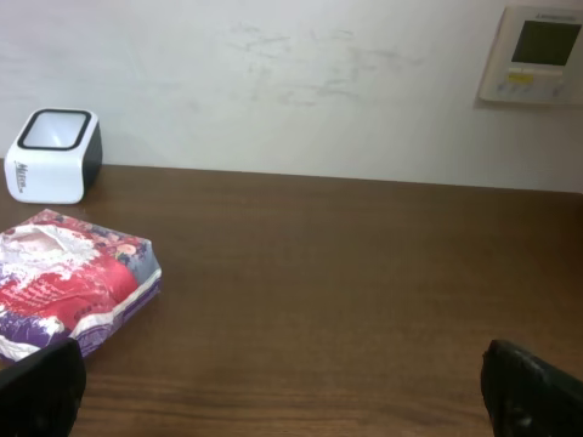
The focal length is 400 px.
1. Estimate the distance from the camera to point [553, 154]. Measure in m. Leave out the unit.
0.650
2. Depth order question: does point [71, 157] come after point [521, 324] going away from the camera?
yes
3. how far away is point [225, 107] from the camera in this shot
Measure in m. Leave out the unit.
0.576
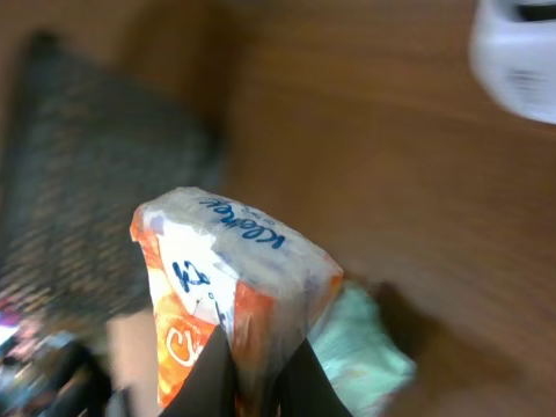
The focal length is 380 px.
4. Estimate the distance from the camera to point [163, 262]. Measure in m. Leave out the unit.
0.113
5. Depth order question: does point [527, 35] come after point [380, 271] going away from the camera?
no
6. how far away is point [276, 272] from the camera in this shot
Measure in m. Leave out the unit.
0.080
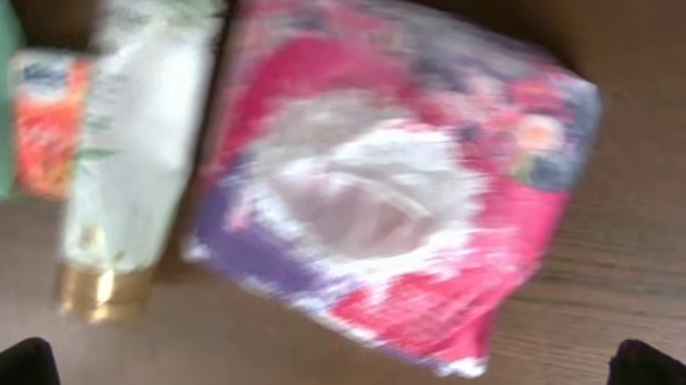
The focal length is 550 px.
7. Estimate the distance from the camera to point [592, 202]. Measure in m. Leave out the unit.
0.229
8. Depth order question: does point [202, 46] come after point [251, 84] going away from the camera?
yes
9. how far away is point [105, 261] from the camera in this shot
Measure in m. Leave out the unit.
0.257
